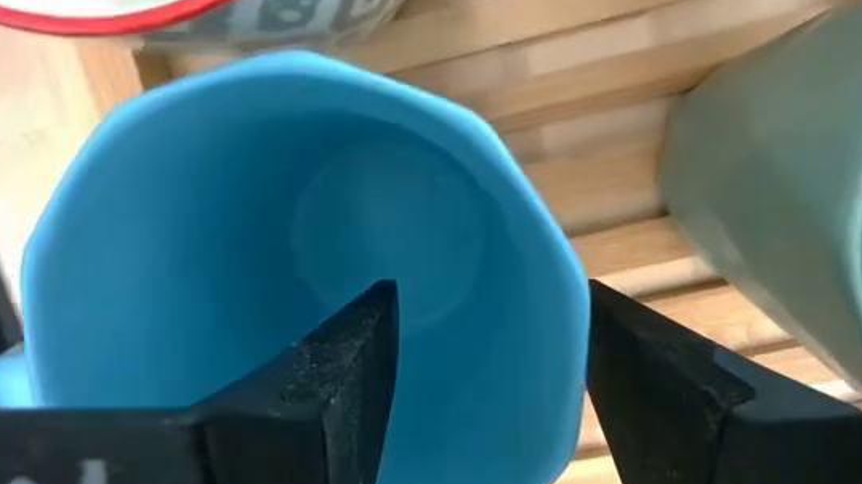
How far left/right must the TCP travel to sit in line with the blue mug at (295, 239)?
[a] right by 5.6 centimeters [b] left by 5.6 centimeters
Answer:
b
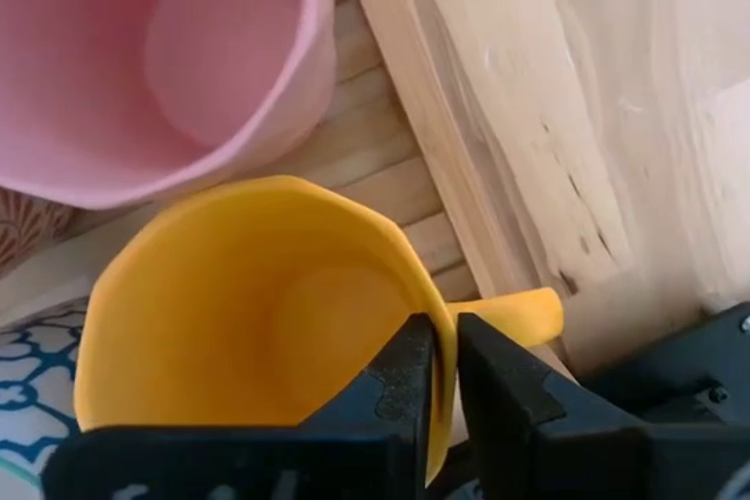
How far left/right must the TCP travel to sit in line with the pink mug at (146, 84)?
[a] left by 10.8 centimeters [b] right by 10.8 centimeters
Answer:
a
